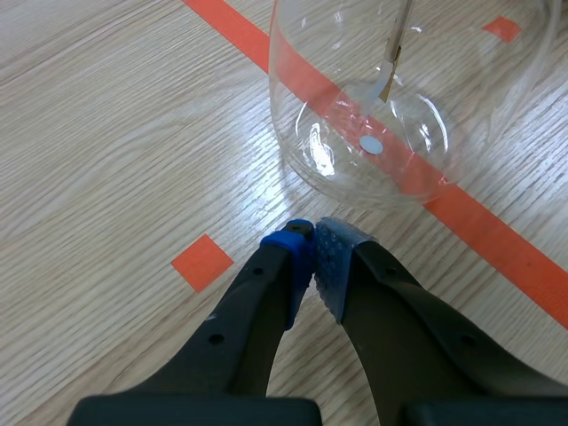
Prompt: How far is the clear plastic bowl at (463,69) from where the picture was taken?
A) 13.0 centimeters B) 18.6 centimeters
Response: B

